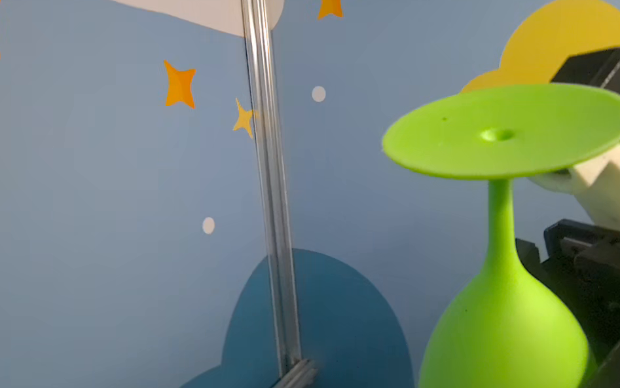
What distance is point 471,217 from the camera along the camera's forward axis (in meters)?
0.688

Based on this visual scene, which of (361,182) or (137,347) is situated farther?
(361,182)

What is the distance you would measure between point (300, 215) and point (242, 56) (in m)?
0.276

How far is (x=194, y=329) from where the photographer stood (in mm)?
685

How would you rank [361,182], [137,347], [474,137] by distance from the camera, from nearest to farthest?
[474,137] < [137,347] < [361,182]

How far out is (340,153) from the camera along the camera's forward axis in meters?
0.783

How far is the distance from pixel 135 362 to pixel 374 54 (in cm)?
54.9

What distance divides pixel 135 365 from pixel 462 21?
64.1 cm

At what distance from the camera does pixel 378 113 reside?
740 millimetres

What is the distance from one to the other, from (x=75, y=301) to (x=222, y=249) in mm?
248

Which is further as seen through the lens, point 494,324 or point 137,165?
point 137,165

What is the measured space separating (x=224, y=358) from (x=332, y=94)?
0.456 meters

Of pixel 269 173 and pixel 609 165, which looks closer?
pixel 609 165

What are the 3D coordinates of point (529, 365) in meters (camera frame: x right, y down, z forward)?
(0.084, 0.061, 0.154)

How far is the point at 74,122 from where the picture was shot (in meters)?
0.531

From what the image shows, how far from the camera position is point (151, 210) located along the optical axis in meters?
0.619

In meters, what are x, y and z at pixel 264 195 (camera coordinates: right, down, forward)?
(-0.081, 0.010, 0.836)

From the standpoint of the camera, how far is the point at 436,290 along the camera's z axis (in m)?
0.735

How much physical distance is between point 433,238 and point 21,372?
0.572 meters

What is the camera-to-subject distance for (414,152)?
0.141 metres

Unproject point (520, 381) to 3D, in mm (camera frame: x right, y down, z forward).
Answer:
(81, 67, 154)

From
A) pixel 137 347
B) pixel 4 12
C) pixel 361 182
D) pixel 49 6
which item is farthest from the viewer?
pixel 361 182

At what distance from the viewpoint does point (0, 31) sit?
47.2cm
